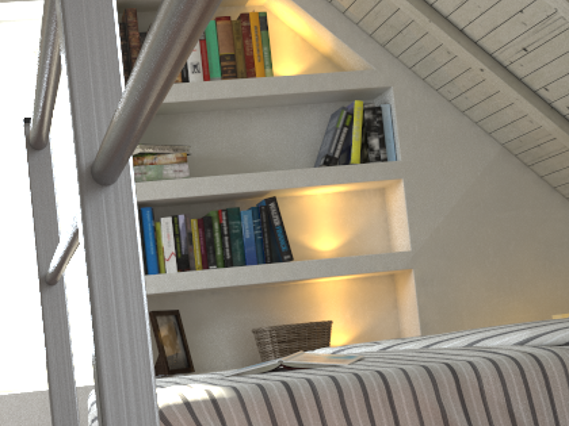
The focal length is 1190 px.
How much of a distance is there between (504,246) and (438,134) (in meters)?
0.47

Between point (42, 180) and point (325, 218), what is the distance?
9.88 ft

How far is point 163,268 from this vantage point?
409 centimetres

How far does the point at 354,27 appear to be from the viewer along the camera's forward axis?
170 inches

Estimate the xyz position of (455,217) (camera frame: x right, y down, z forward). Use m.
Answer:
(0.60, 0.02, 4.31)

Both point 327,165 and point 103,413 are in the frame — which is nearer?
point 103,413

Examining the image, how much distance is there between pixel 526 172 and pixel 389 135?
1.68ft

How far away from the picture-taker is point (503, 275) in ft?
14.2

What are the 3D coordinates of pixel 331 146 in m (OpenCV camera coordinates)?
(0.16, -0.23, 4.27)

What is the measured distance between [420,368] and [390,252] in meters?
2.19

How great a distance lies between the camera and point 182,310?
167 inches

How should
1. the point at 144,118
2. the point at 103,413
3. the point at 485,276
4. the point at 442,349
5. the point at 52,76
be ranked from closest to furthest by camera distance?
1. the point at 144,118
2. the point at 103,413
3. the point at 52,76
4. the point at 442,349
5. the point at 485,276

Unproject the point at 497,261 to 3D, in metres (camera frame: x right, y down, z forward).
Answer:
(0.75, 0.18, 4.33)

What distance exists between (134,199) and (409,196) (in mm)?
3642

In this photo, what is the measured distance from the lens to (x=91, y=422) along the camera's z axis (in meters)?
3.26

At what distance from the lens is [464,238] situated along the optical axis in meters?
4.31

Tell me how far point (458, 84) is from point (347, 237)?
2.22 feet

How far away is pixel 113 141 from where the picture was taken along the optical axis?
56 centimetres

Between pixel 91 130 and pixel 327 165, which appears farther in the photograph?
pixel 327 165

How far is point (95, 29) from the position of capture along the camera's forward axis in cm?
69

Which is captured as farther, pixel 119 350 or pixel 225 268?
pixel 225 268

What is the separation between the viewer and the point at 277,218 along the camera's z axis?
13.8ft

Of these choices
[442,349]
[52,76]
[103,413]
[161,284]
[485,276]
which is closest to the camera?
[103,413]
